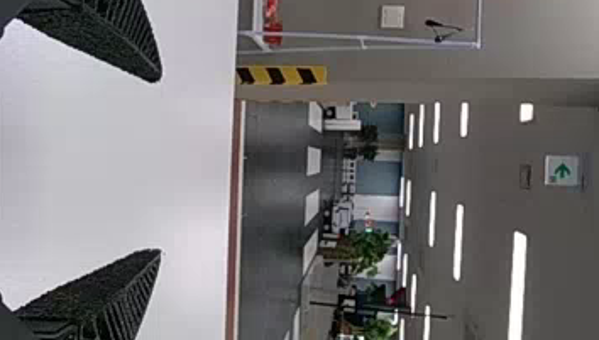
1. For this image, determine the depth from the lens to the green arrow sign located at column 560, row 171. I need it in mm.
2718 mm
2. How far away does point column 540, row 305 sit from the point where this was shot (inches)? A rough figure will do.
130 in
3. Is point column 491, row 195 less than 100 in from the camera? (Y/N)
N
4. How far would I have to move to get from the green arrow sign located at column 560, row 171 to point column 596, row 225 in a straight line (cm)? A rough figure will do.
44 cm
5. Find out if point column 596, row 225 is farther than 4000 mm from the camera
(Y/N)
N
